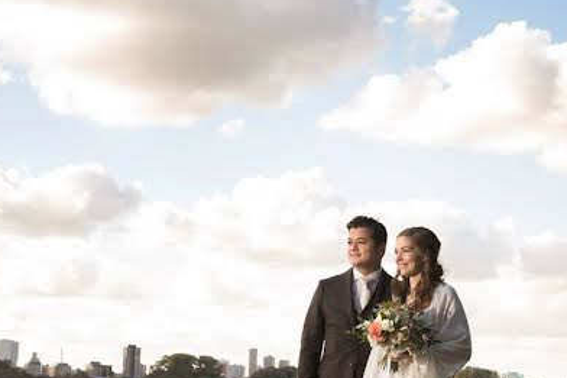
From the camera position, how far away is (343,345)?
6788 mm

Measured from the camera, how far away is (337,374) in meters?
6.82

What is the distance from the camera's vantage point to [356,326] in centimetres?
654

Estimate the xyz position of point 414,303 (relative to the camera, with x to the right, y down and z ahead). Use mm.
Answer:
(804, 705, 6385)

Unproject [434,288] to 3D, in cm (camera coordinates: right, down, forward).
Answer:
(93, 62, 642)

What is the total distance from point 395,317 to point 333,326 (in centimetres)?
76

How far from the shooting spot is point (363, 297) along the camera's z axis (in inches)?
268

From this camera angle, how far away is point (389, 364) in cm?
636

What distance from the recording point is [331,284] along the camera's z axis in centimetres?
689

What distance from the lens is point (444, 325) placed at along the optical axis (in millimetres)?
6257

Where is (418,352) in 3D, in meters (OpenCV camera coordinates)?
(0.81, 0.98, 6.18)

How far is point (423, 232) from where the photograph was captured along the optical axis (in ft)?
21.2

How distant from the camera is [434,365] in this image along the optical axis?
6.22 m
